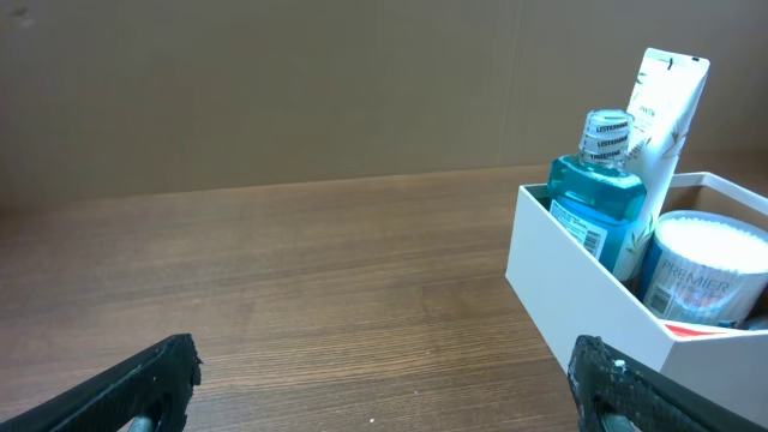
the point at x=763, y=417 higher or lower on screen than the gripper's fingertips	lower
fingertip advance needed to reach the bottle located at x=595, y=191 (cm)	19.8
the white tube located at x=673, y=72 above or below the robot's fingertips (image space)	above
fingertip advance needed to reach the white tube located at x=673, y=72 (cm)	21.9
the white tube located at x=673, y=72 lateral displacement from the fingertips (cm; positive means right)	+20.4
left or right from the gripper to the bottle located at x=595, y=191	right
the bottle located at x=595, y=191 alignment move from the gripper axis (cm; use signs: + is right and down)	+15.8, +3.8
